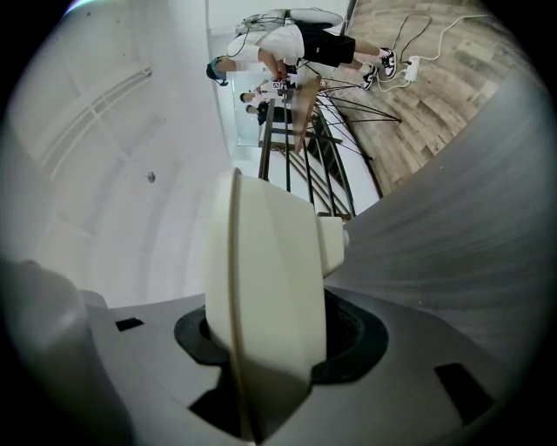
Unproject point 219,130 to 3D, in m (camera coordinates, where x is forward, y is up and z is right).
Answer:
(2.765, 2.380, -1.550)

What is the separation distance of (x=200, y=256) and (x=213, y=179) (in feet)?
10.34

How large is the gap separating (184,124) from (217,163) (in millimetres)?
1558

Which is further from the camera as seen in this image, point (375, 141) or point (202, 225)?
point (202, 225)

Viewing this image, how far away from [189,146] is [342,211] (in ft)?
14.69

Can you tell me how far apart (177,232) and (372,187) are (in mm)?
4810

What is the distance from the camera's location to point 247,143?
4881 millimetres

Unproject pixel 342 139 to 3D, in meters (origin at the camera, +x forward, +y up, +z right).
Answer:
(1.443, 1.086, 0.812)

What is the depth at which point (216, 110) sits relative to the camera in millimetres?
2265

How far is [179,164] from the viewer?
3293mm

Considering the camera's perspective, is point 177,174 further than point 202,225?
No

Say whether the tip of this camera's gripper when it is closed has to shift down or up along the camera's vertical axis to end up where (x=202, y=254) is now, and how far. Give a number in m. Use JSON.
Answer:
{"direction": "down", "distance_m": 1.285}

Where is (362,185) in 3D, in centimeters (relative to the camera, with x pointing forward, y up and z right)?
(115.7, 37.0, 82.3)

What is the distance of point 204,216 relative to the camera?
504.5cm

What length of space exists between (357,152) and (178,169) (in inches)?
180.75

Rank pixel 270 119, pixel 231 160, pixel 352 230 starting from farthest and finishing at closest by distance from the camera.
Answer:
pixel 231 160, pixel 270 119, pixel 352 230

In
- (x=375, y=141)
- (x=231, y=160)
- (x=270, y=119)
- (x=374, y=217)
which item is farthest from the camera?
(x=231, y=160)

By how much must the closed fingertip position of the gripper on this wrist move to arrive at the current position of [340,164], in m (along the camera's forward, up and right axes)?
(1.150, 0.682, 0.654)

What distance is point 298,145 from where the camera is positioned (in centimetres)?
99.6

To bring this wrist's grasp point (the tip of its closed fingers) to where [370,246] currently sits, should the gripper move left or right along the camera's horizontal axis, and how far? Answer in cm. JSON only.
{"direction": "right", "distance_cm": 18.4}

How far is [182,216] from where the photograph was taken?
3.71 meters

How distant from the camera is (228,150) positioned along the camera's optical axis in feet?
11.62

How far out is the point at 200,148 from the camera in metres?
3.15

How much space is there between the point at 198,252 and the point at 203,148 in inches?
149.89

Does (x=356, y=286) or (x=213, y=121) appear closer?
(x=356, y=286)

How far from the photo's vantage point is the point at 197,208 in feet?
14.82

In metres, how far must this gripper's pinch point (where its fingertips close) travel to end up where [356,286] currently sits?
0.24
